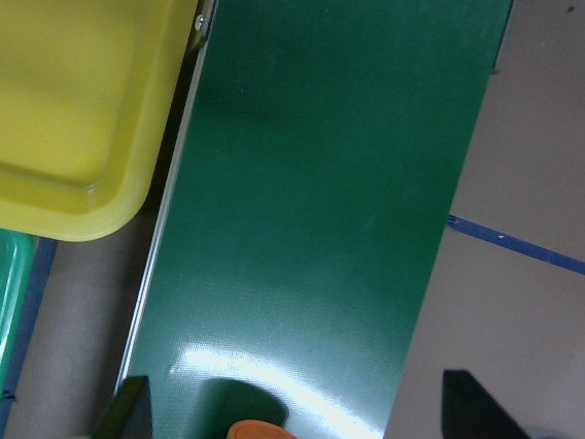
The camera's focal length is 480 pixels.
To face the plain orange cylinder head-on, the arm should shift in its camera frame down.
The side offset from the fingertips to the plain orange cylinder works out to 15 millimeters to the left.
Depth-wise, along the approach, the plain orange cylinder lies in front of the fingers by 71 millimeters.
